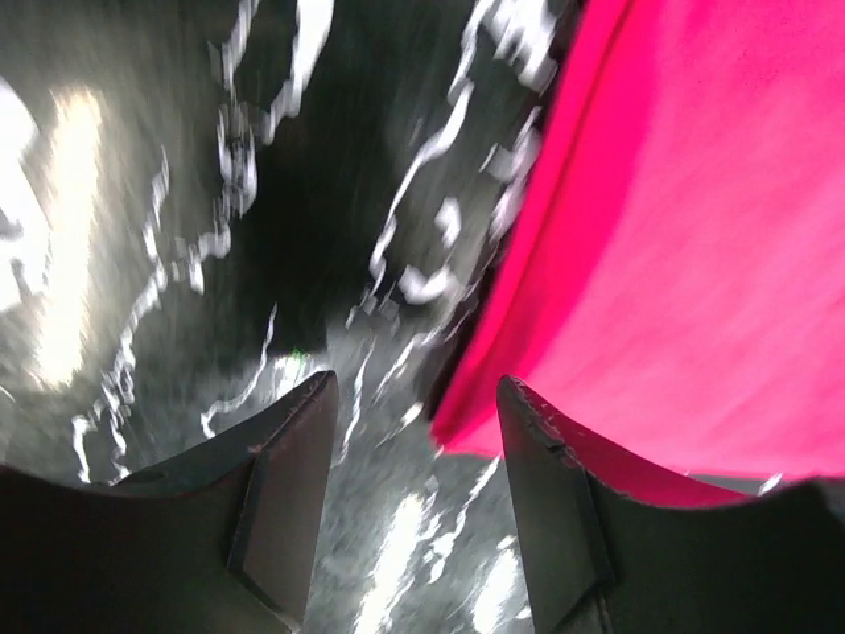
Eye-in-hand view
Operator question: is the red cloth located at [667, 303] on the right of the gripper? Yes.
How far from the camera would you say the red cloth located at [667, 303] is? 17.5 cm.
